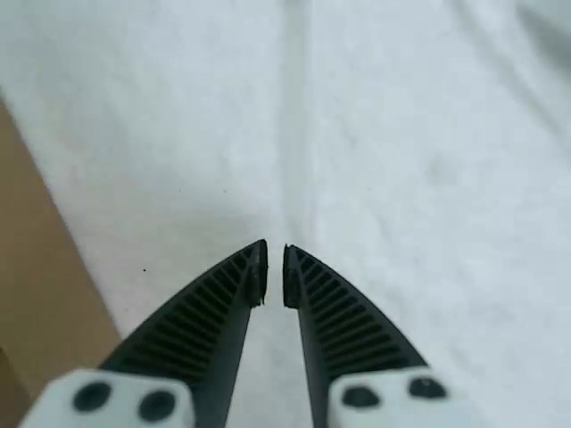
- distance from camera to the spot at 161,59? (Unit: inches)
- About 5.7in.
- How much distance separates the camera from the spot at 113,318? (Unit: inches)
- Roughly 6.4in.
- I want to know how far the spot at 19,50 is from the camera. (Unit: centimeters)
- About 15.1cm from the camera.
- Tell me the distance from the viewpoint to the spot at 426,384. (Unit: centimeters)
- It's roughly 7.9cm from the lens.
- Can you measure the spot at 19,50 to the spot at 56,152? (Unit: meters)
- Approximately 0.040m.
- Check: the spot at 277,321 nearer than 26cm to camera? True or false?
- True
